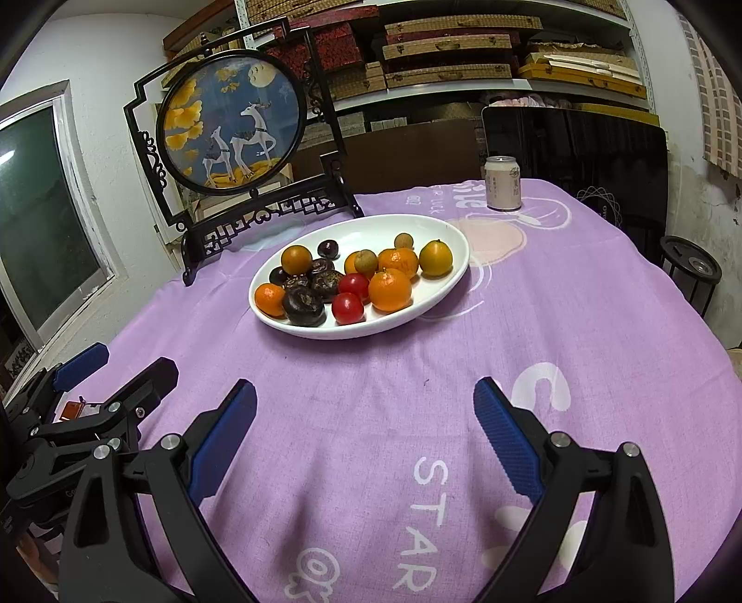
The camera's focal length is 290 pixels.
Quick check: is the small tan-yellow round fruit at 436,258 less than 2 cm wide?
no

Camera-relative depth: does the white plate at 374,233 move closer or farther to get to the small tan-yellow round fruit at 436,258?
closer

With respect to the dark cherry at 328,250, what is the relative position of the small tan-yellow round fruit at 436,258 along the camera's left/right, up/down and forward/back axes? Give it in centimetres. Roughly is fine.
right: 12 cm / down: 3 cm / back: 10 cm

